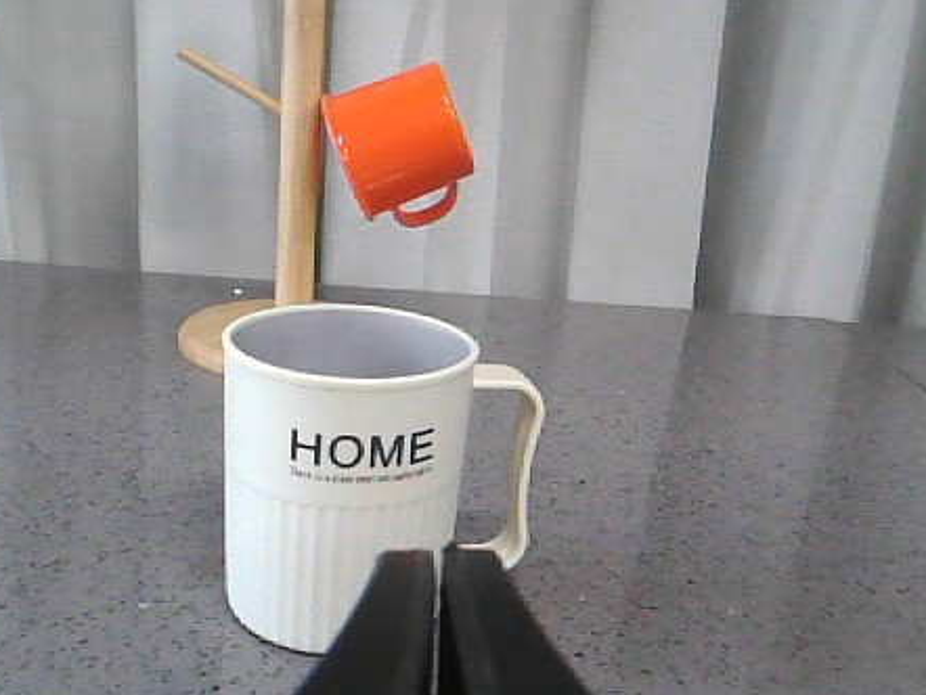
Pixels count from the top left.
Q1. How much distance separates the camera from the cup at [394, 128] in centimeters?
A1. 55.0 cm

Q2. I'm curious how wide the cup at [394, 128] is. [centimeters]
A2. 6.9 cm

